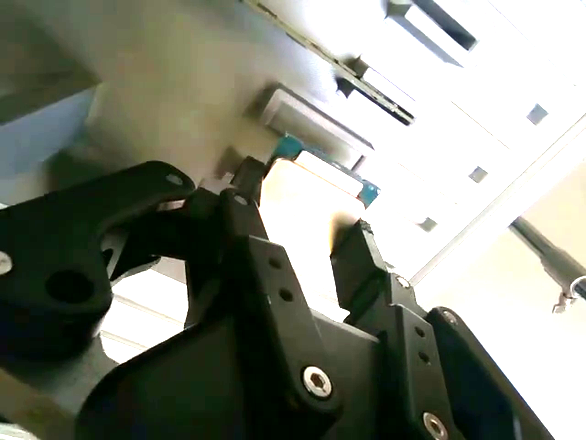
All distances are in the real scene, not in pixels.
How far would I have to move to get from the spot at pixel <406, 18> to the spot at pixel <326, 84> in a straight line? My estimate is 0.045 m.
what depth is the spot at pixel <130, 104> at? I'd estimate 0.172 m.
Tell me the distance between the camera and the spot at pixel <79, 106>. The spot at pixel <79, 106> sits about 0.159 m away.
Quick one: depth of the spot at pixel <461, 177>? It's 0.206 m away.
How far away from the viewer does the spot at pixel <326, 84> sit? Depth: 0.170 m.
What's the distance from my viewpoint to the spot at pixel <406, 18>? The spot at pixel <406, 18> sits about 0.138 m away.
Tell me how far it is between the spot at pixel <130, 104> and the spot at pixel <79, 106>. Around 0.022 m, point to point.
